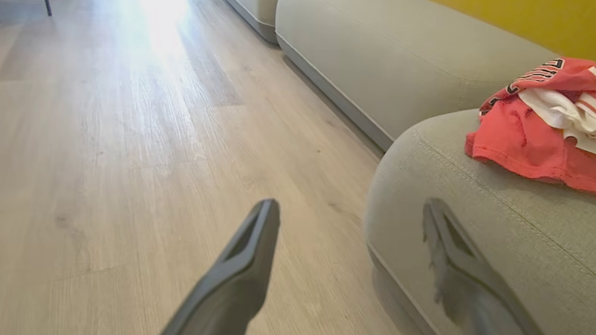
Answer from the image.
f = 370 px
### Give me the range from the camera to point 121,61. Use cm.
153.0 centimeters

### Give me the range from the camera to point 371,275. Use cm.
71.3 centimeters

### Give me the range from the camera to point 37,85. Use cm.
129.8 centimeters

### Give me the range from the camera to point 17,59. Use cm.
147.0 centimeters

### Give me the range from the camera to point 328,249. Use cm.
76.7 centimeters

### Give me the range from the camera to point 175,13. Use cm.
213.9 centimeters

